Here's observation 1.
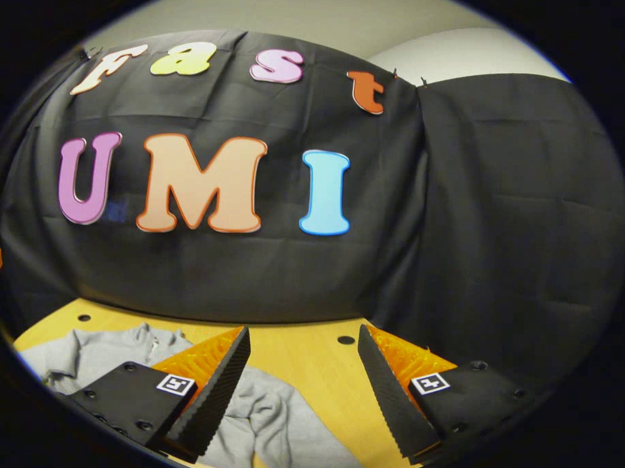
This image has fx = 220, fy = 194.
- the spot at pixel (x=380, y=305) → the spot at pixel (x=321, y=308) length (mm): 246
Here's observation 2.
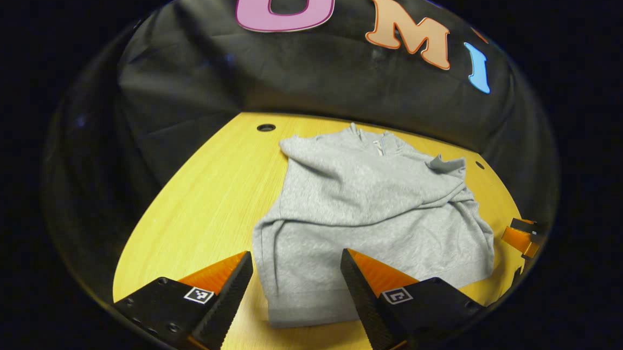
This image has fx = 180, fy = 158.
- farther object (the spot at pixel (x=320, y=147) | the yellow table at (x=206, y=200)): spot at pixel (x=320, y=147)
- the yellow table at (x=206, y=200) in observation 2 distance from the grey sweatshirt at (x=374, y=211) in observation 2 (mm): 262
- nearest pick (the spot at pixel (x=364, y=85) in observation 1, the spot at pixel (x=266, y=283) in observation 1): spot at pixel (x=266, y=283) in observation 1
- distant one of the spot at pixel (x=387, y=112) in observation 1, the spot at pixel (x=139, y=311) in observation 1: spot at pixel (x=387, y=112) in observation 1
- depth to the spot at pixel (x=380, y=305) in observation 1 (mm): 773
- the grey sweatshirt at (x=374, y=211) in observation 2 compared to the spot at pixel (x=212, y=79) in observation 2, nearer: grey sweatshirt at (x=374, y=211) in observation 2
